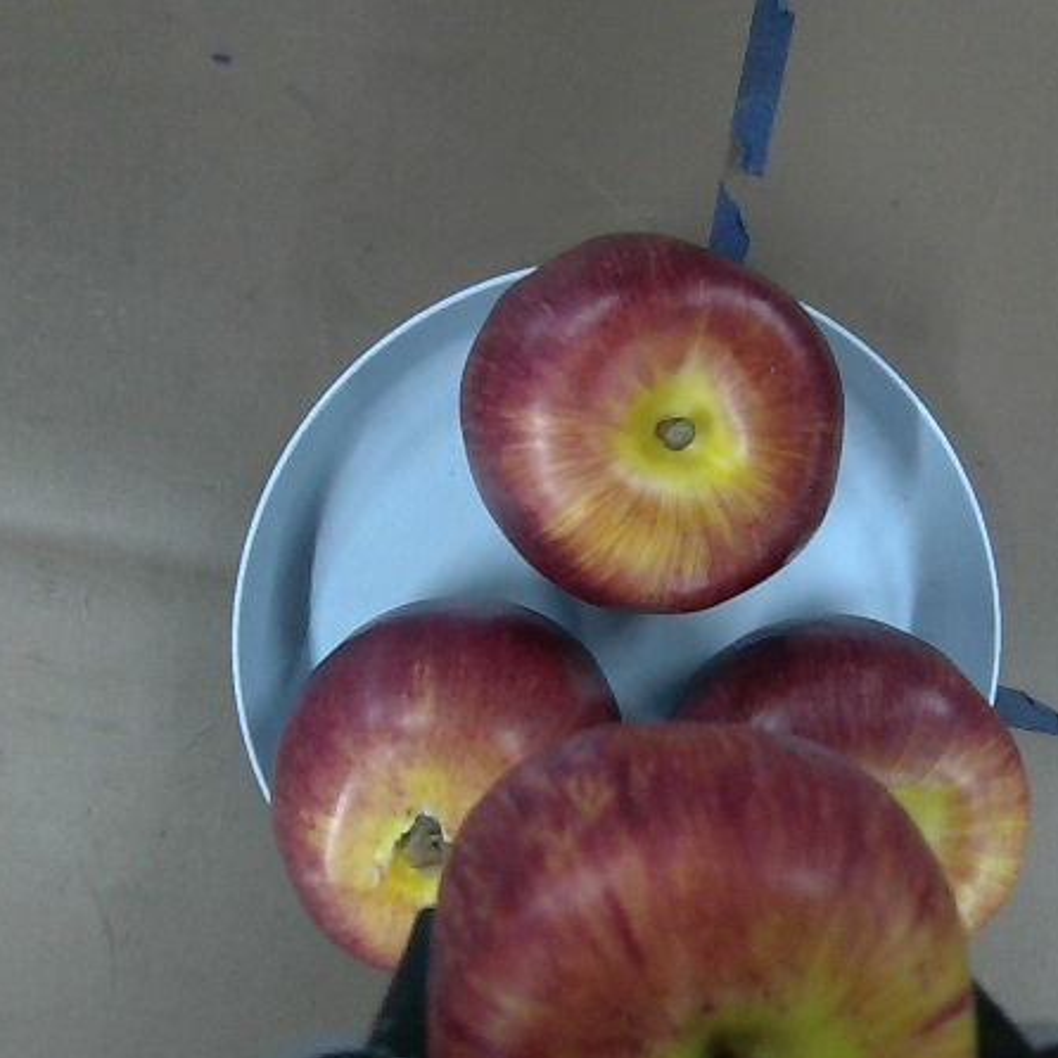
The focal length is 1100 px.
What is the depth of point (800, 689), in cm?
22.2
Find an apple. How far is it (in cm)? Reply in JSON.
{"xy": [653, 397], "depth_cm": 20.5}
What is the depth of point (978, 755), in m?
0.219
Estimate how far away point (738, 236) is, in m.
0.270
